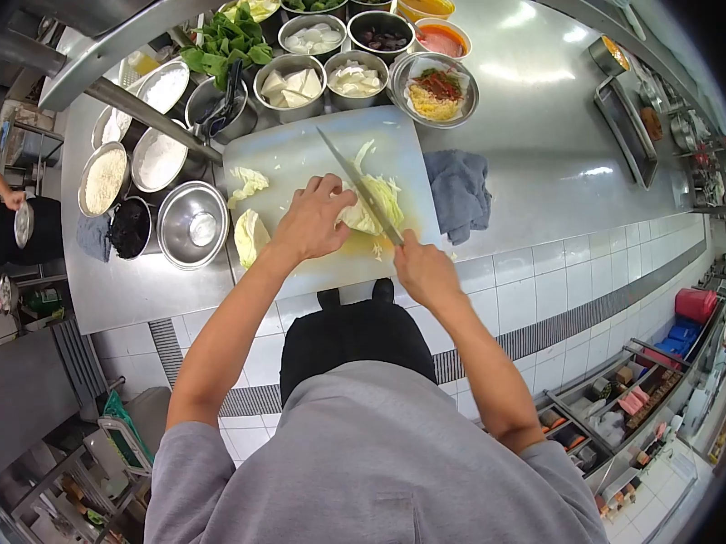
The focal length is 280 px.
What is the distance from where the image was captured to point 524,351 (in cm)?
161.3

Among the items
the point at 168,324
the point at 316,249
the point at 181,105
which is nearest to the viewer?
the point at 316,249

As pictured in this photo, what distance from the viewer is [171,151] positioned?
46.6 centimetres

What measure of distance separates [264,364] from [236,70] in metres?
1.359

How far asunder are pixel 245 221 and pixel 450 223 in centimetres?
39.4

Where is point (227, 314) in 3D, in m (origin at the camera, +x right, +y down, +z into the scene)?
(-0.166, 0.052, 0.312)

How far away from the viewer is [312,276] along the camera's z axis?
0.532 metres

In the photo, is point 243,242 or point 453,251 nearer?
point 243,242

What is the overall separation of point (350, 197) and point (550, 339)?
6.207ft

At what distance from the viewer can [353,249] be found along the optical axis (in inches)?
20.59

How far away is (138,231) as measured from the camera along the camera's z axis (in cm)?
41.4

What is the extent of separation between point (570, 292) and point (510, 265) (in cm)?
64.3

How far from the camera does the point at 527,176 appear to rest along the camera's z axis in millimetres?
562

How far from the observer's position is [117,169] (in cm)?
38.2

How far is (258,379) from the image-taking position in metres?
1.429

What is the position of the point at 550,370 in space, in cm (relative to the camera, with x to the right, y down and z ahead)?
(134.7, 66.9, 155.6)

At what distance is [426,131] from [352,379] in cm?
53.1

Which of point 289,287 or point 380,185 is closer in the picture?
point 380,185

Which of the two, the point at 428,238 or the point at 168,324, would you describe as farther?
the point at 168,324

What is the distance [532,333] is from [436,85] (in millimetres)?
1669

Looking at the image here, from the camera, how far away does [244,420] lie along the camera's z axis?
1423mm

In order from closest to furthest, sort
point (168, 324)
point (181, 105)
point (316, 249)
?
1. point (316, 249)
2. point (181, 105)
3. point (168, 324)

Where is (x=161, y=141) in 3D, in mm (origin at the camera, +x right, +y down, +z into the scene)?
(-438, -302, 450)
